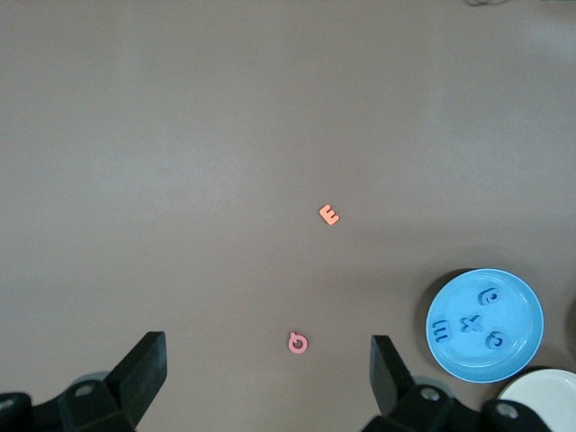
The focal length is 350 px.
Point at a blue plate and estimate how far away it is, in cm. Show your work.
Location: (484, 321)
Edge pixels: (427, 325), (543, 325)
Apparent span = 543 - 427 = 116 px
Real span ≈ 19.2 cm
Distance = focal length · real span / apparent span = 350 · 19.2 / 116 = 57.9 cm
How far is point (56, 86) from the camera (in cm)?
59.2
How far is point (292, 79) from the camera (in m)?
0.588
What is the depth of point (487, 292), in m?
0.598
